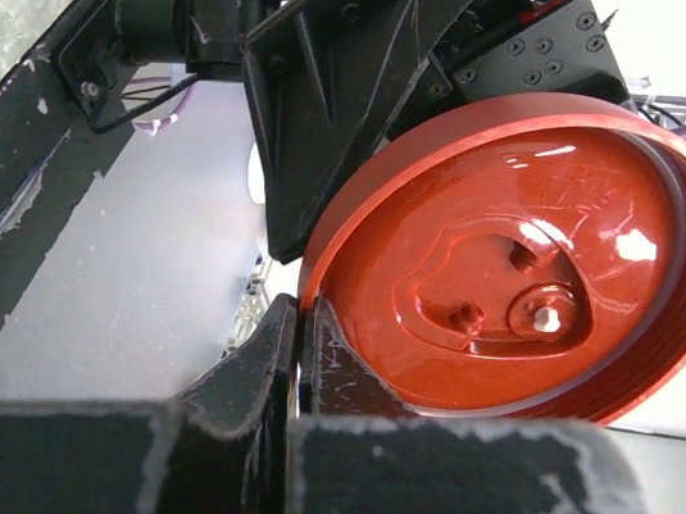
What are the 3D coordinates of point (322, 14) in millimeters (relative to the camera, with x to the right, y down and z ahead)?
(-6, -76, 170)

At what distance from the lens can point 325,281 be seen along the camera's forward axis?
0.149 metres

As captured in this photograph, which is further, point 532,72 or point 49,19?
point 49,19

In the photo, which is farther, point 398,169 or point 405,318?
point 405,318

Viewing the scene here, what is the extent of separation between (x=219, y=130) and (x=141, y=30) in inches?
9.75

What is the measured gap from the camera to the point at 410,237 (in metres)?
0.148

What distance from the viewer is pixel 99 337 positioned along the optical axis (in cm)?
50.6

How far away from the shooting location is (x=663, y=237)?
154mm

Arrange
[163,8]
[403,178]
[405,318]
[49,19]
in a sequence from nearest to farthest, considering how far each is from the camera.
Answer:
[403,178] → [405,318] → [49,19] → [163,8]

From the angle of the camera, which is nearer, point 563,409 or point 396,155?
point 396,155

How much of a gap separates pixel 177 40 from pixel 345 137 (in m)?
0.372

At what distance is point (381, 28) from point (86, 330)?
423mm

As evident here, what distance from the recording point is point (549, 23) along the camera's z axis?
18.2cm

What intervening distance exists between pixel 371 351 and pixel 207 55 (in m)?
0.347

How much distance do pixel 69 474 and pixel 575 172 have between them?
137 mm

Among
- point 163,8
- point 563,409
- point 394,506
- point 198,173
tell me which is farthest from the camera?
point 198,173

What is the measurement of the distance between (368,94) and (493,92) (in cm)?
7.1

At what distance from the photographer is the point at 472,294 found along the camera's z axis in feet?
0.528

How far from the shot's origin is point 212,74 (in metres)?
0.452

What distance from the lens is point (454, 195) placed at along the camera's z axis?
0.470 feet

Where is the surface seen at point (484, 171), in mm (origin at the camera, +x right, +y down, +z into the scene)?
(36, -22, 140)

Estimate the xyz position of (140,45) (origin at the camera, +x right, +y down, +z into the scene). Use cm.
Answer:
(-17.5, -18.3, 46.8)

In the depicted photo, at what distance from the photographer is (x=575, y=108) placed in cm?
11.9
